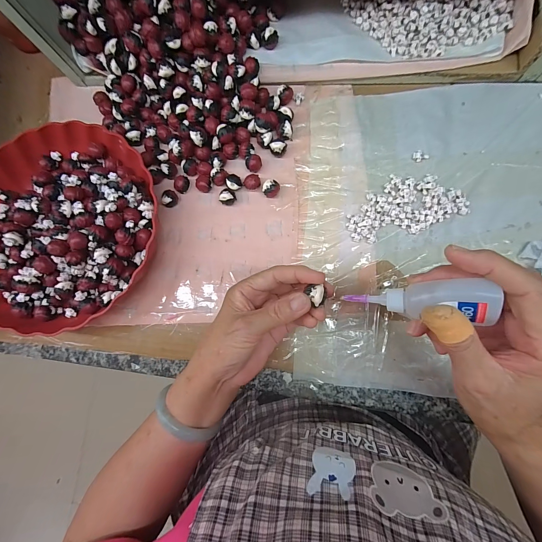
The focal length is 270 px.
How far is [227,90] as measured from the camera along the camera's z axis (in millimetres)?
326

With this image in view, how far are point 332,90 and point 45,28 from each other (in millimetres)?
355

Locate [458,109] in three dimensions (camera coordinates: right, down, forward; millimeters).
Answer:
(221, -191, 317)

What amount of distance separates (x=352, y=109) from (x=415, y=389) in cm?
33.3

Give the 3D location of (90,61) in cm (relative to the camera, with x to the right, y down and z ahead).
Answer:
(-24.0, -27.9, 35.8)

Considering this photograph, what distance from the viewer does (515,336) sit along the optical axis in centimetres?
16.0

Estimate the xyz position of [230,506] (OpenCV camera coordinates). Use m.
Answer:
(-0.028, 0.162, 0.185)

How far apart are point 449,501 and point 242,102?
417 mm

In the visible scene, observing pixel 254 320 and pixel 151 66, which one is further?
pixel 151 66

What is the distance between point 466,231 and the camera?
29.8 cm

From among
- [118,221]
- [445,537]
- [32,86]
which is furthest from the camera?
[32,86]

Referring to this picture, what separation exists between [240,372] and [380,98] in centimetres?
35.5

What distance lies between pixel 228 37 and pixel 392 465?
46.5 centimetres

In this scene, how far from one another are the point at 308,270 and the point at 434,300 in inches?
3.66

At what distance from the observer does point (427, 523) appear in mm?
176

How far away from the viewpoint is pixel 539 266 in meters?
0.271

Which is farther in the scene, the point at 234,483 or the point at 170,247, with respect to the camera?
the point at 170,247

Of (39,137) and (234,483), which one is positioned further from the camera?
(39,137)

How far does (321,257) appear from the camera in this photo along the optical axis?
0.309 m

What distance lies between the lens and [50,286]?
1.005 feet

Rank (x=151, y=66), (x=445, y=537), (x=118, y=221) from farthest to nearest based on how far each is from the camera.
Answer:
(x=151, y=66) > (x=118, y=221) > (x=445, y=537)

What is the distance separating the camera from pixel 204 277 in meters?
0.324

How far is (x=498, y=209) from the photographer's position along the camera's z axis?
0.300 m
